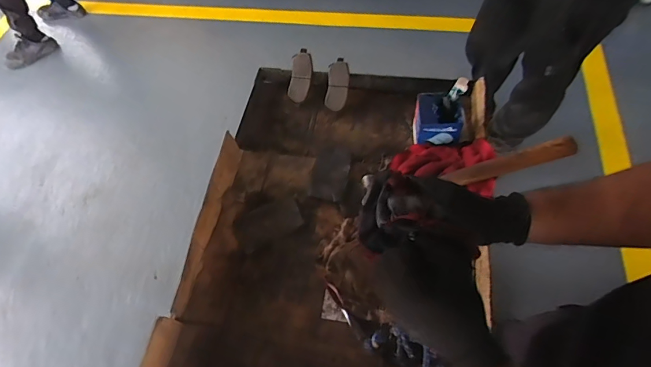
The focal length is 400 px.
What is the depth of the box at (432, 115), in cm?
72.5
